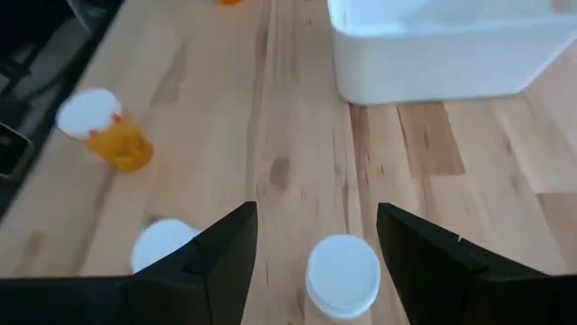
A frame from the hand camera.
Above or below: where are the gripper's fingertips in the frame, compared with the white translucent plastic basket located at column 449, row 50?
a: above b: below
b: below
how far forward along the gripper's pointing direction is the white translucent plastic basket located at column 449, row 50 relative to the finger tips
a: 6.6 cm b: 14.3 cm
b: 14.3 cm
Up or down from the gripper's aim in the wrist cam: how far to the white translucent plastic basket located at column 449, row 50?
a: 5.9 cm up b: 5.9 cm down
a: 5.9 cm up
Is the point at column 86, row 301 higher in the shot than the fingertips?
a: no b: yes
a: no
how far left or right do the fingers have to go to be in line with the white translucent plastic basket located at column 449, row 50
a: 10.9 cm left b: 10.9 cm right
b: 10.9 cm right
